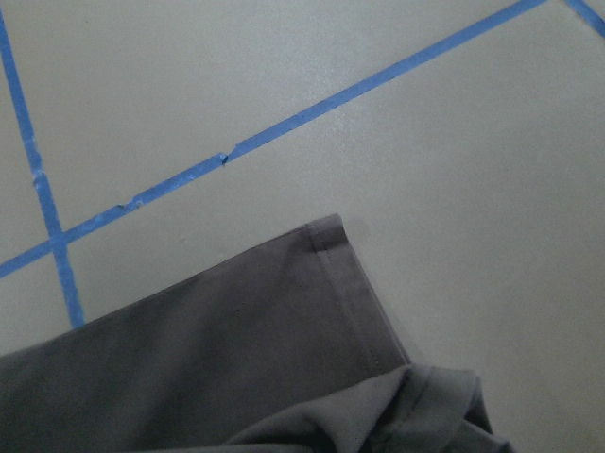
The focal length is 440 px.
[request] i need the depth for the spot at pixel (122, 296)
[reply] ~10.8 in
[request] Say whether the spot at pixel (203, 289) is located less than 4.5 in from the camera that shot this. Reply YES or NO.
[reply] NO
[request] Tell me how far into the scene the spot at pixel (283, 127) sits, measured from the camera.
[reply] ~11.9 in
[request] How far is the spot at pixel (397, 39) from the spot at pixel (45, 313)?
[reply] ~12.0 in
